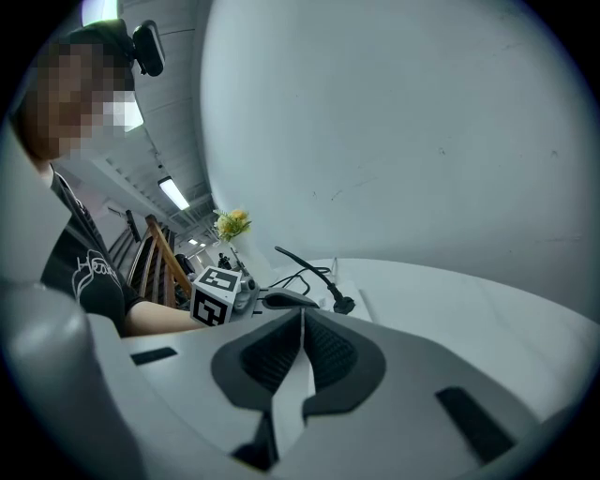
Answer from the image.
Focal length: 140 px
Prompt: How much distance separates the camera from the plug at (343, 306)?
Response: Close to 8.1 in.

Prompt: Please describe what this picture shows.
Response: A fisheye view from a gripper shows its grey body and black ridged fingers in front of a white table with a black cable, while a person in a dark T-shirt with a blurred face sits at the left beside a pale wall.

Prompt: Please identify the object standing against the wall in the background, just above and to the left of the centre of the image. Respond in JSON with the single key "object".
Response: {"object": "yellow flowers with green leaves"}

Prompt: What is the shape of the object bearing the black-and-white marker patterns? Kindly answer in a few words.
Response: A cube.

